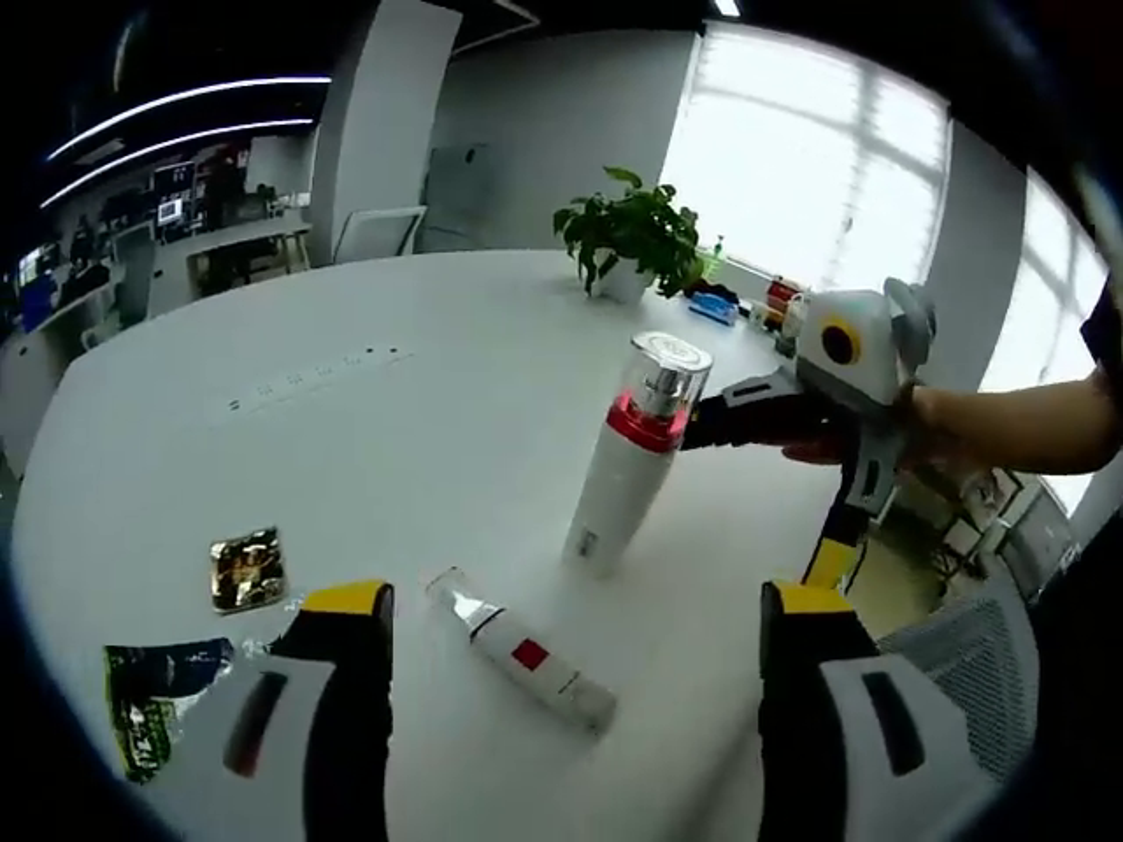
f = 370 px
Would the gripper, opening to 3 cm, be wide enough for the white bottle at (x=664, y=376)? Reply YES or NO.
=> NO.
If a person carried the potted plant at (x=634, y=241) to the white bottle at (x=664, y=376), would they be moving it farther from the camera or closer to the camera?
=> closer
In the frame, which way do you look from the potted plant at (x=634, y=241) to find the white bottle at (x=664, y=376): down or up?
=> down
